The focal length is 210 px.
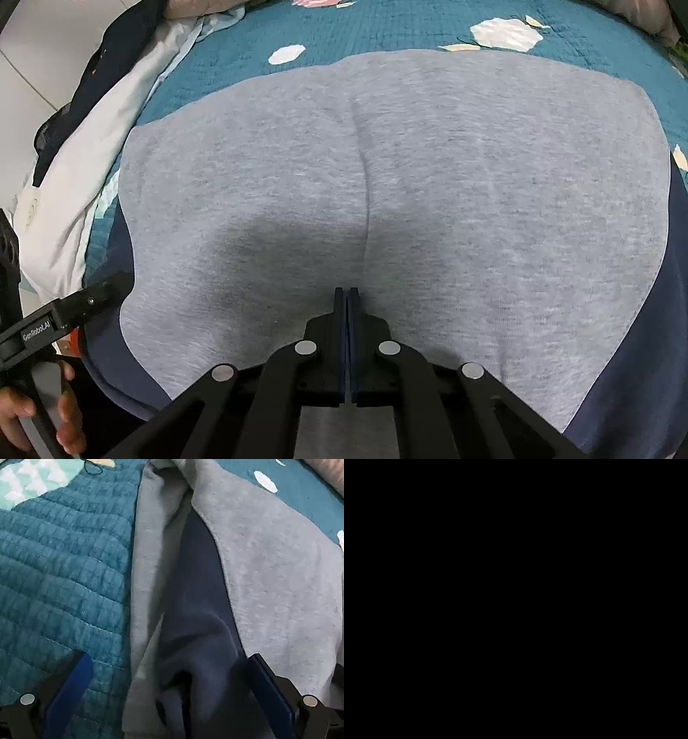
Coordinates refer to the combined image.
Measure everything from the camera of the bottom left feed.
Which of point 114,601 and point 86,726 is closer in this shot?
point 86,726

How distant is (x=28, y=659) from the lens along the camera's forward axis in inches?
3.74

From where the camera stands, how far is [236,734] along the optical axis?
0.089m

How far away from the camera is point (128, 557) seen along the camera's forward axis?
0.136 m

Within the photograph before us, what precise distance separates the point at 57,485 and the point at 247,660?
0.188 meters

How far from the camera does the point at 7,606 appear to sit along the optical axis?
9.9 cm

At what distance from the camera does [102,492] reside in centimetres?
15.0

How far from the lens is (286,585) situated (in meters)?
0.134

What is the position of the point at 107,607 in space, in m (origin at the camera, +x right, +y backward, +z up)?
(-0.038, -0.121, -0.005)

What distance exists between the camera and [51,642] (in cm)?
10.3

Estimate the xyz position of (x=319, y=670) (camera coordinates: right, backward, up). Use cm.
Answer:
(11.3, -12.8, -5.5)

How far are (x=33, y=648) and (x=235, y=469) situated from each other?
0.286 m

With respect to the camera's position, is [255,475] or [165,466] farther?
[255,475]

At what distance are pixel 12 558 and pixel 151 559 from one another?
0.095 metres

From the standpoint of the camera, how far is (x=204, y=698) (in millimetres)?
90

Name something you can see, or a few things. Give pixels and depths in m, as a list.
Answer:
- teal quilt (37, 569): 0.113 m
- navy sleeve (197, 600): 0.109 m
- grey sweatshirt (290, 569): 0.137 m

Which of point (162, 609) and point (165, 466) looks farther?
point (165, 466)

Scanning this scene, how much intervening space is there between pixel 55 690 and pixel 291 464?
0.509m
